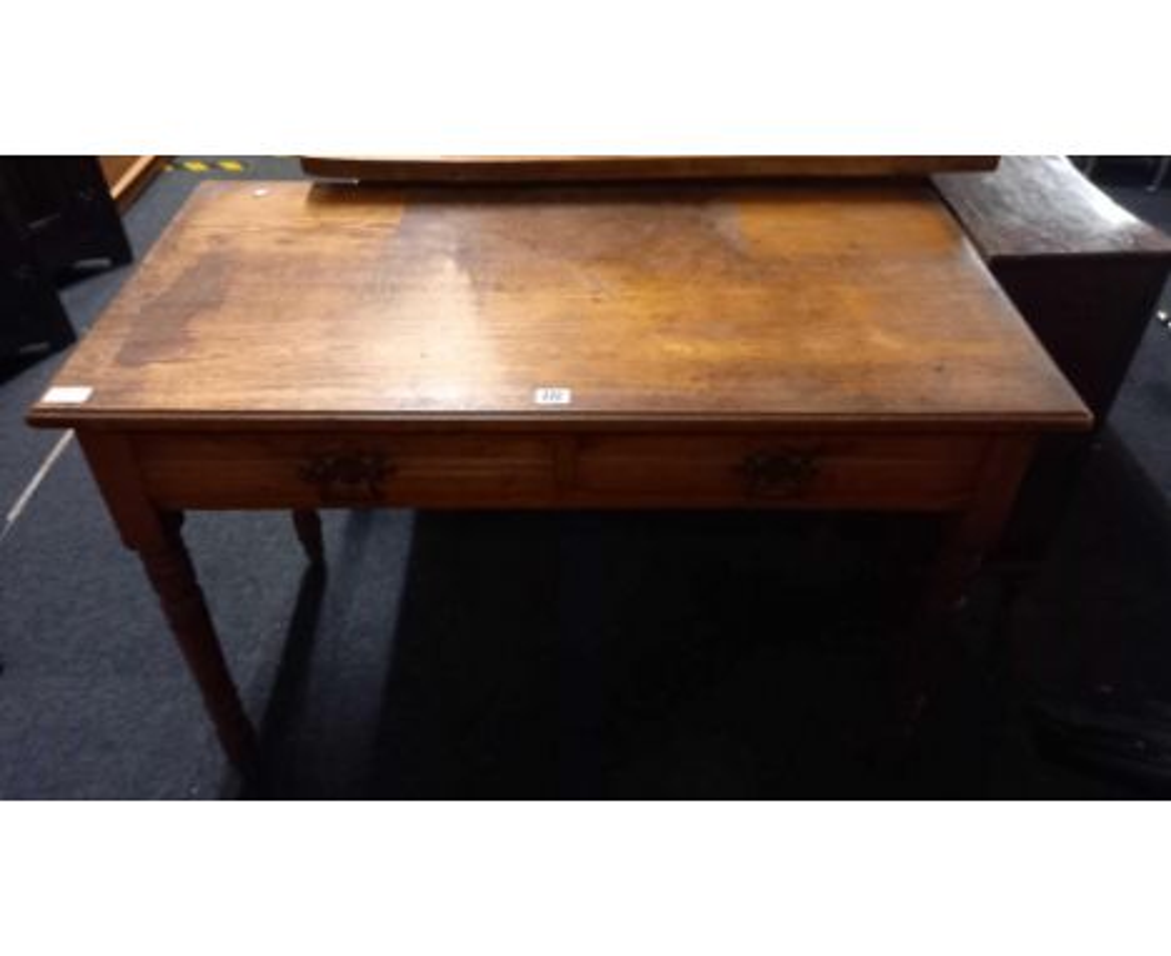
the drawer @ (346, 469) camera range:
1.35m
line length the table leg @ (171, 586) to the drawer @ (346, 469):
0.28m
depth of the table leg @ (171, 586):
1.47m
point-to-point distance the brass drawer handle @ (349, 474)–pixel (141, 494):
0.22m
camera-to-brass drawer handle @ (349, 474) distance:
1.36m
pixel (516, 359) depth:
1.35m
